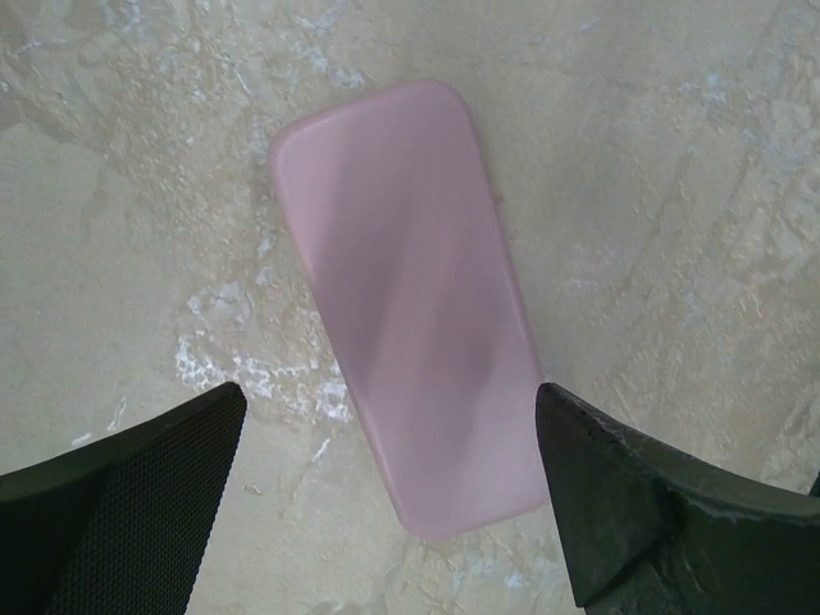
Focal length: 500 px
**tool tip to the pink case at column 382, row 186, distance please
Reply in plain English.**
6.8cm from the fingertips.

